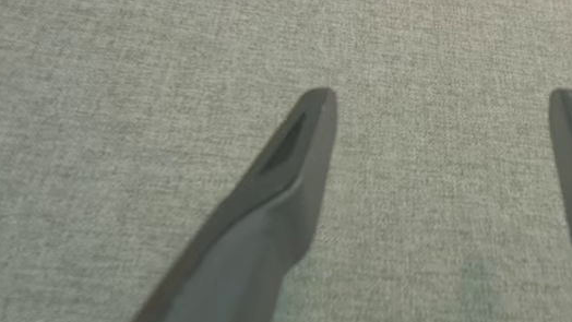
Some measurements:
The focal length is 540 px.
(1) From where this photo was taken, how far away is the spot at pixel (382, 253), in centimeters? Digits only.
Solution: 14.1
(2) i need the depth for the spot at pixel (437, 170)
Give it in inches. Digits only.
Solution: 5.9
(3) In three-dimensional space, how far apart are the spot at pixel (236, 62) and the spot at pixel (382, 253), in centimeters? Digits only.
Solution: 7.1
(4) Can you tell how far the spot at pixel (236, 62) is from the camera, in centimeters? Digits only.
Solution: 16.6
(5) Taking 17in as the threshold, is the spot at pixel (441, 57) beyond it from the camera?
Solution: no
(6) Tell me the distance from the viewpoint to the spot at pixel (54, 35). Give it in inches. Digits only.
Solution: 6.6
